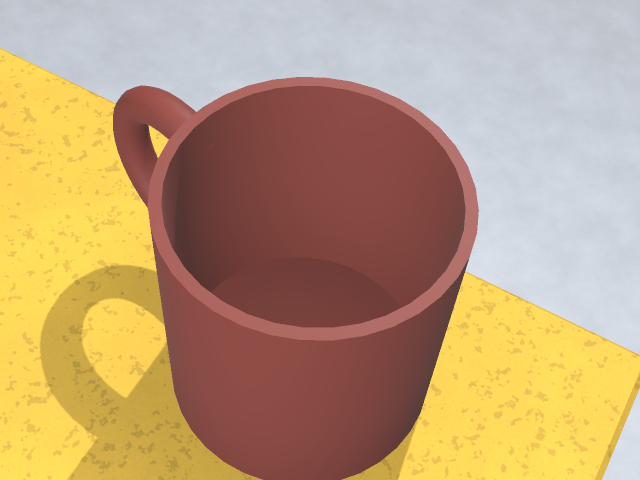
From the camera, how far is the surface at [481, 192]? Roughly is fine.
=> roughly 137 cm
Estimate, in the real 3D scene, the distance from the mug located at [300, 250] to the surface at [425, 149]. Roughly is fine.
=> roughly 7 cm
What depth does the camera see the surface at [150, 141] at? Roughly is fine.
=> roughly 28 cm
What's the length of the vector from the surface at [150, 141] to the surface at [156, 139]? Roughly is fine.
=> roughly 5 cm
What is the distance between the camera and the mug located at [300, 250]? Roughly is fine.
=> roughly 30 cm
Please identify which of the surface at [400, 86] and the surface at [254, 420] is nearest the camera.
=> the surface at [254, 420]
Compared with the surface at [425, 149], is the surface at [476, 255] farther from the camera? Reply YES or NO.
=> YES
